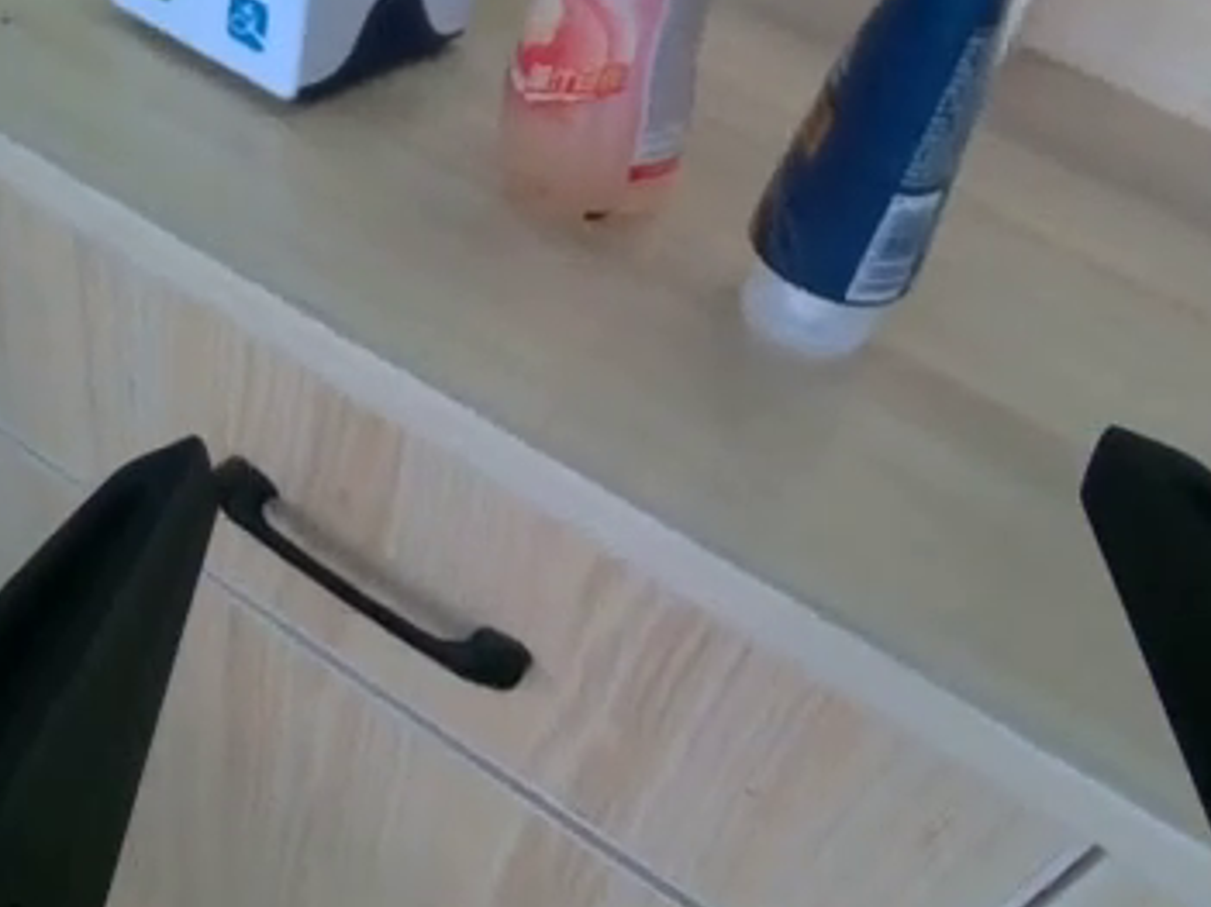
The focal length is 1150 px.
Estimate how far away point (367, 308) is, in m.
0.368
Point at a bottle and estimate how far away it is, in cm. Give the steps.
Pixel: (615, 53)
Edge pixels: (526, 17), (696, 65)
Size in the image = sqrt((696 - 526)**2 + (65 - 17)**2) = 177 px
Real size ~ 5.9 cm
Depth = focal length * real size / size in the image = 1150 * 5.9 / 177 = 38.3 cm
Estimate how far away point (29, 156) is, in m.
0.386
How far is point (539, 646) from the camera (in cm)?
38.2
